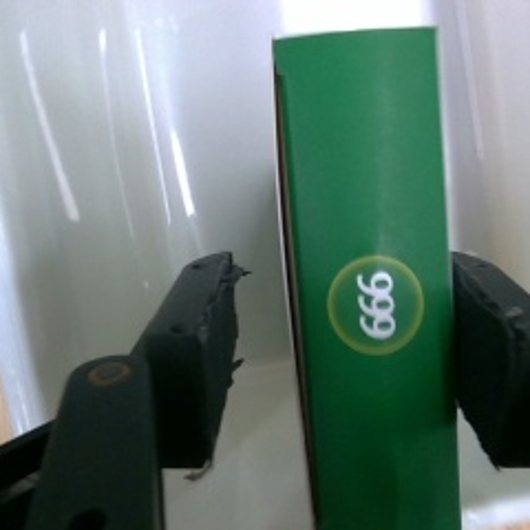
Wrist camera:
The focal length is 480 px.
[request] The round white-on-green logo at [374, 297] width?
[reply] Best guess: 1.5cm.
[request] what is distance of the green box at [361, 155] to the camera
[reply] The depth is 7.3cm.
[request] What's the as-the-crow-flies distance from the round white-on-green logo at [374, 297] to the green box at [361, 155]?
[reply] Somewhere around 2.2cm.
